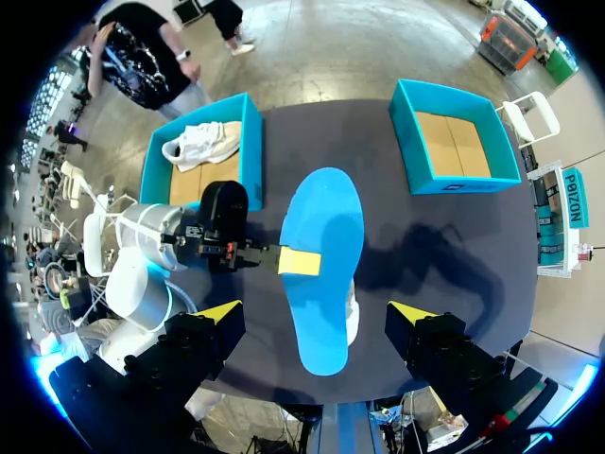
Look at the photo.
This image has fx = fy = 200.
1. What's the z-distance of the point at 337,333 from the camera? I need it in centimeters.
20.1 cm
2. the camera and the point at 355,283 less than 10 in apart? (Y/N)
N
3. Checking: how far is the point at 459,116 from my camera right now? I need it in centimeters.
47.9 cm
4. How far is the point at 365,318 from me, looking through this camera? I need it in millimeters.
488 mm
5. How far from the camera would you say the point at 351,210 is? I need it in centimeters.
20.9 cm
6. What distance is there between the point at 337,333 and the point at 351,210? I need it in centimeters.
13.7 cm
